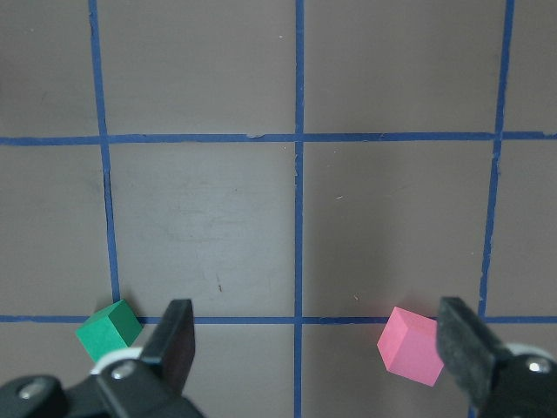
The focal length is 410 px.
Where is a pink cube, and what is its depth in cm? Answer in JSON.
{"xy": [412, 347], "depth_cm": 46.8}
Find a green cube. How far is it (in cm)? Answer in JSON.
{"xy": [109, 328], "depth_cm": 48.0}
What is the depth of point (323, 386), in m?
0.552
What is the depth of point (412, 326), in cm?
47.6
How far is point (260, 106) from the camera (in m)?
0.486
